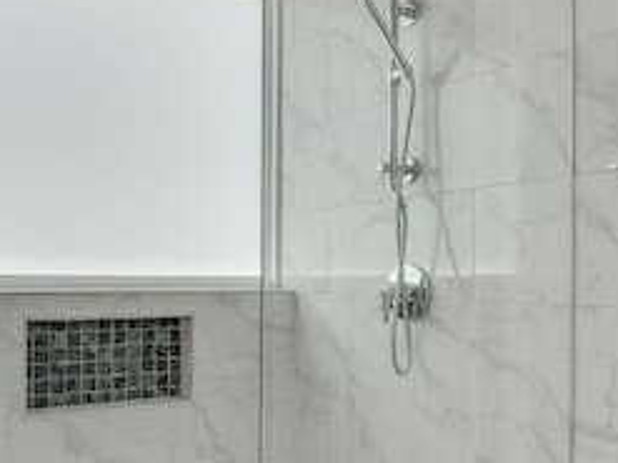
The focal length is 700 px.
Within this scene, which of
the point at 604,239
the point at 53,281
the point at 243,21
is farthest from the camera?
the point at 243,21

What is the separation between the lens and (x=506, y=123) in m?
1.92

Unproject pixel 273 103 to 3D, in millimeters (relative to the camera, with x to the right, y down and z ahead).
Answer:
(-114, -368, 2085)

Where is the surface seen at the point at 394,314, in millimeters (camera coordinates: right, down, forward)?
(227, 235, 1986)

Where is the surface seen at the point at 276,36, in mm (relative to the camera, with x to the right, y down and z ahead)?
(-101, -531, 1976)

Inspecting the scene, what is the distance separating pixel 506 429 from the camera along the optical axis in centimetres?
187

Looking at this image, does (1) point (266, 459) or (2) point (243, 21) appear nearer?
(1) point (266, 459)

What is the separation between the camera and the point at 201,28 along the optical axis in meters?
2.93

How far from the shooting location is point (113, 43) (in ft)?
8.83

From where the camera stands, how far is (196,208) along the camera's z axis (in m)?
2.88

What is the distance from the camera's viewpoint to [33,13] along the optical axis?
98.7 inches

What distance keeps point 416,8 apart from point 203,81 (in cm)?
119

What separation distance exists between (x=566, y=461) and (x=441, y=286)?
1.75ft

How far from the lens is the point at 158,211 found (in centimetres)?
278

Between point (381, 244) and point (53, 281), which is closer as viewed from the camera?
point (381, 244)

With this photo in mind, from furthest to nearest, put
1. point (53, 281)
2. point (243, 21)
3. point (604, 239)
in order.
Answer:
1. point (243, 21)
2. point (53, 281)
3. point (604, 239)

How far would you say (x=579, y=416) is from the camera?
68.9 inches

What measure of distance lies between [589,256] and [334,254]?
66cm

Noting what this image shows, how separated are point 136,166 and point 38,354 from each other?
32.2 inches

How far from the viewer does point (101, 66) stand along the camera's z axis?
2.65 m

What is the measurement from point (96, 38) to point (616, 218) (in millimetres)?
1914

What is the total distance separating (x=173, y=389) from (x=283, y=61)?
136 centimetres

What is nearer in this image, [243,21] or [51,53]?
[51,53]
